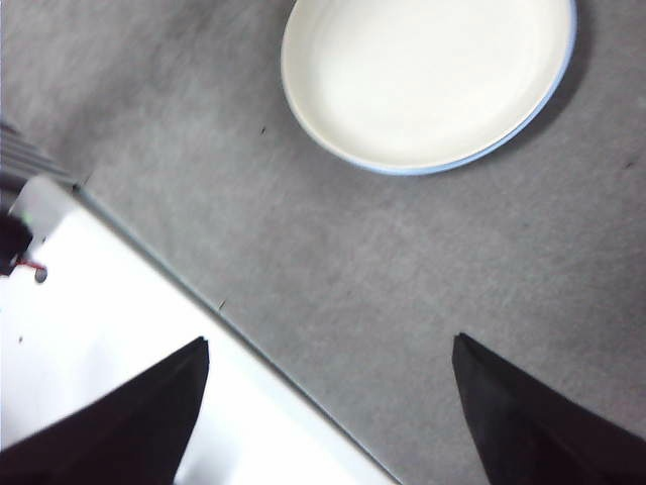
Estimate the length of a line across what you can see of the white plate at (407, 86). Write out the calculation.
True span ≈ 19.6 cm
Edge pixels: (284, 87), (555, 87)
Apparent span = 555 - 284 = 271 px
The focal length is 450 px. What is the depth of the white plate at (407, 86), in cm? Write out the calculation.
Distance = focal length · true span / apparent span = 450 · 19.6 / 271 = 32.5 cm
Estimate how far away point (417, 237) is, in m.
0.331
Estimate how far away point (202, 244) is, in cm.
40.3
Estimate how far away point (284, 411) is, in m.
0.341
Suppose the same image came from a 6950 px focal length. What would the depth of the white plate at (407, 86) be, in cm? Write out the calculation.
Distance = focal length · true span / apparent span = 6950 · 19.6 / 271 = 502.7 cm
